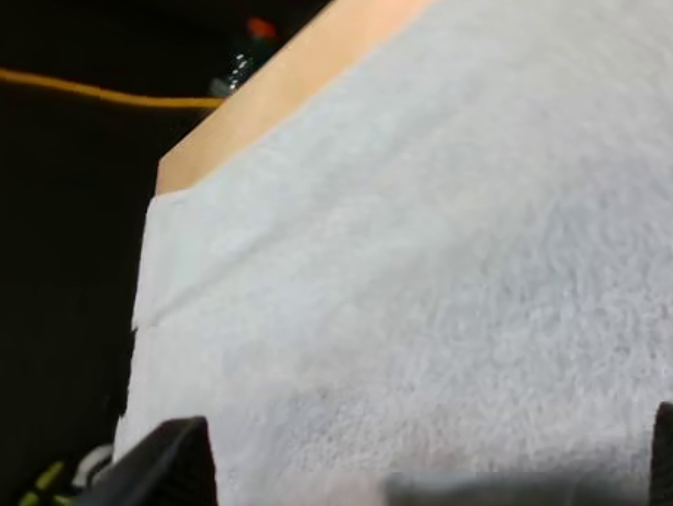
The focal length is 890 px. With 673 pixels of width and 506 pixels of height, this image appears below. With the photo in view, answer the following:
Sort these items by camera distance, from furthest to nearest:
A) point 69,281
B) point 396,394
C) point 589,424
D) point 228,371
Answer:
1. point 69,281
2. point 228,371
3. point 396,394
4. point 589,424

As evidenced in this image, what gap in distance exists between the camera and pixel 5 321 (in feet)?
3.128

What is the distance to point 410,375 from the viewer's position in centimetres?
36.2

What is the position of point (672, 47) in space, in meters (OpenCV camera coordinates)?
(0.107, -0.066, 0.284)

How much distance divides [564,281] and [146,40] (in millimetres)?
840

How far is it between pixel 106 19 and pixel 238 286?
23.54 inches

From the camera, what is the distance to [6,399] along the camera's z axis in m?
0.959

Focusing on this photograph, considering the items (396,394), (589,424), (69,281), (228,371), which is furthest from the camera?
(69,281)

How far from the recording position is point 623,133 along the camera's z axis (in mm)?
293

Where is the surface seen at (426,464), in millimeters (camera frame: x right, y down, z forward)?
(34, 81, 338)

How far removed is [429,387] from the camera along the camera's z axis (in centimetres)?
35.0

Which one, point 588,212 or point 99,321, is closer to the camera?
point 588,212

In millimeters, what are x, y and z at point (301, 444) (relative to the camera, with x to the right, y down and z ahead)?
(-16, 90, 420)

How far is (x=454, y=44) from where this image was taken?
39.2 cm

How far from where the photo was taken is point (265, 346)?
1.573 ft

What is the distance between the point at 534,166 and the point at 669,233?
71 mm

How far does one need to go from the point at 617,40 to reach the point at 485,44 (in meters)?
0.076

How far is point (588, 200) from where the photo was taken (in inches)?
11.82

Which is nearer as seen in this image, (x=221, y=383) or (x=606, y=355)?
(x=606, y=355)

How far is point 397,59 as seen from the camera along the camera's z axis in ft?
1.421

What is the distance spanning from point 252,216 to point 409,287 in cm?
18.0

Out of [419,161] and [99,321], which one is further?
[99,321]

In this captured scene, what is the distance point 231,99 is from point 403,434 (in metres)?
0.327
